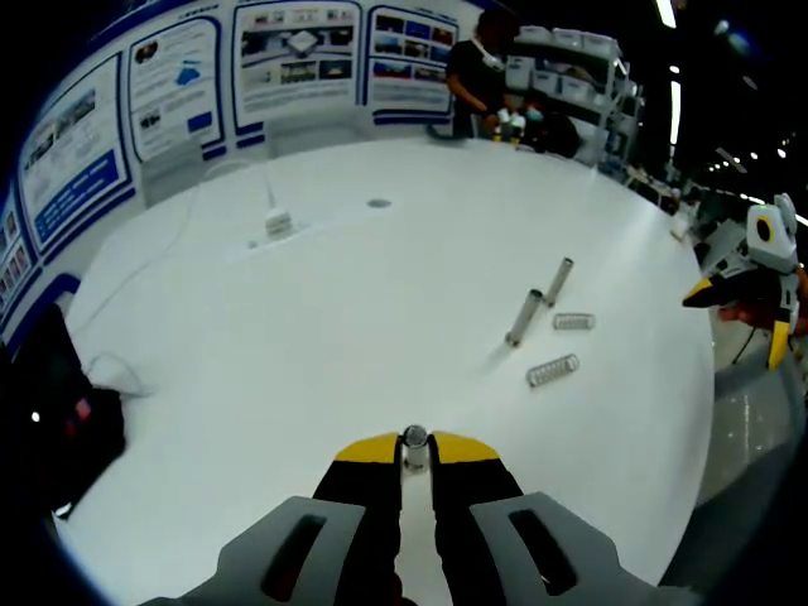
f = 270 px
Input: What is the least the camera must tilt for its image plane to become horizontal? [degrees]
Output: 46
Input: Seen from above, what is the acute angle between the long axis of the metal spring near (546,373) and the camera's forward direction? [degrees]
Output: 73
